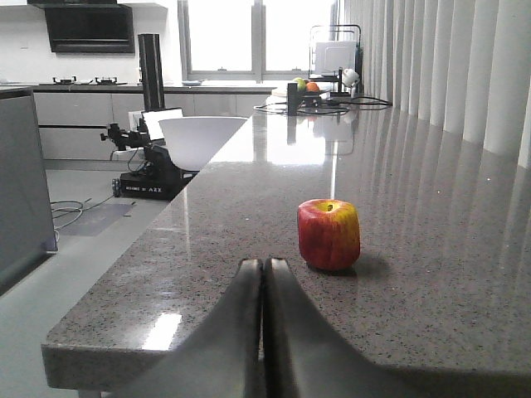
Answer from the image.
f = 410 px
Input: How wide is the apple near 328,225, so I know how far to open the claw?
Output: 59 millimeters.
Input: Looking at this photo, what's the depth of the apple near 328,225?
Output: 392 millimeters.
